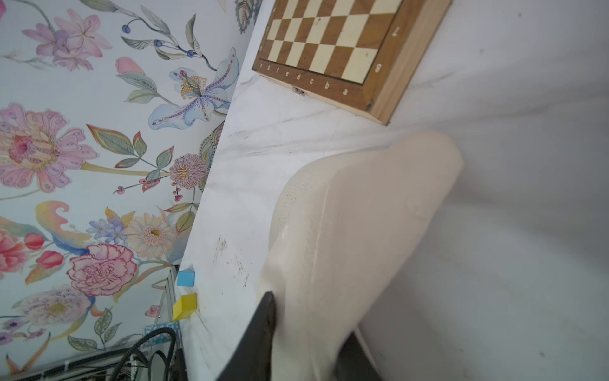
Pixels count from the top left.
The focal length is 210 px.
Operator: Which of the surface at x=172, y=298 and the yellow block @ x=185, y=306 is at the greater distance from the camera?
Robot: surface at x=172, y=298
